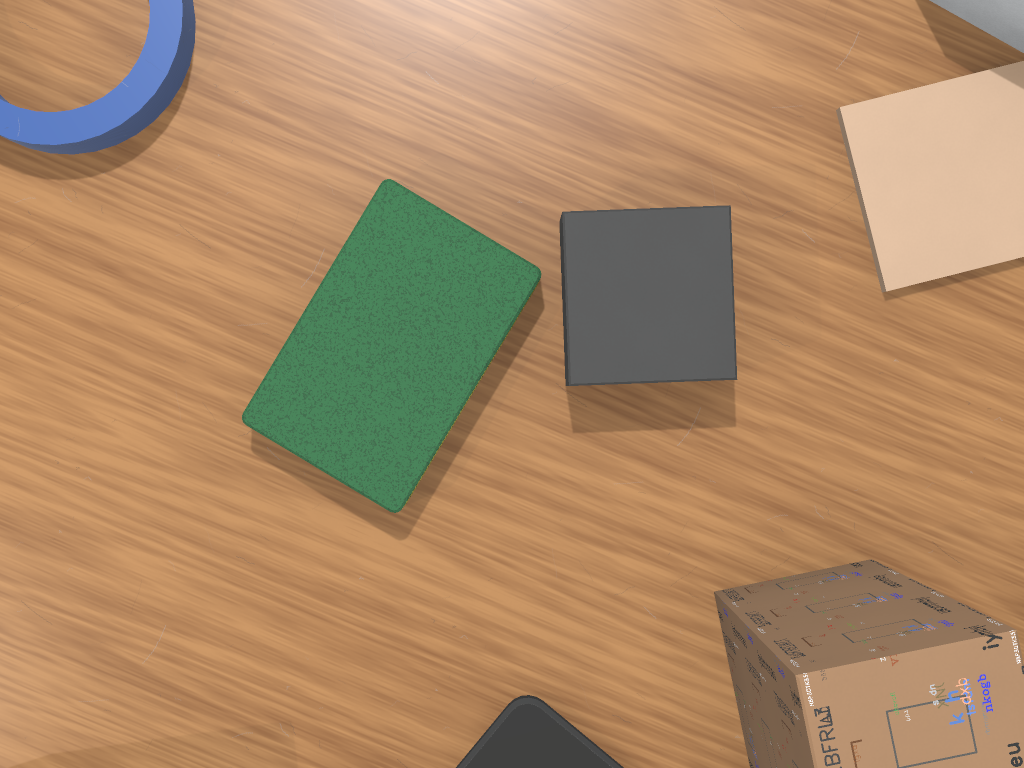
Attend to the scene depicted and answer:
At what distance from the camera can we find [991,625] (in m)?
0.443

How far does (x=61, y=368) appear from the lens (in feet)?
1.987

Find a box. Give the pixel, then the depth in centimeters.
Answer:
(648, 295), 56.8 centimeters

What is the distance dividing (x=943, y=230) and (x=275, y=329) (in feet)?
0.868

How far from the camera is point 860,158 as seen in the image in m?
0.598

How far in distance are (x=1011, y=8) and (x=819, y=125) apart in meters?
0.082

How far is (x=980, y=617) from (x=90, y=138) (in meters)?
0.363

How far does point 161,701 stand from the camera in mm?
606

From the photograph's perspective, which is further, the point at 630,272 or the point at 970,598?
the point at 970,598

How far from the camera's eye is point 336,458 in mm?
581

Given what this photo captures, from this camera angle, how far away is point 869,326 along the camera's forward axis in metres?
0.606

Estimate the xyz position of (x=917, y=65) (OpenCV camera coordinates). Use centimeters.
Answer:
(16.0, -12.6, 60.6)

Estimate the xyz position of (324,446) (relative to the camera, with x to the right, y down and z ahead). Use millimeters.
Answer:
(-71, 24, 581)

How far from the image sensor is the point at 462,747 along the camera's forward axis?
606 millimetres

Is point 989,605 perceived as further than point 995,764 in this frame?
Yes

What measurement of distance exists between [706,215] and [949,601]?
168mm

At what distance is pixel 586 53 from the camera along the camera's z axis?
606mm

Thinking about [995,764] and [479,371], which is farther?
[479,371]
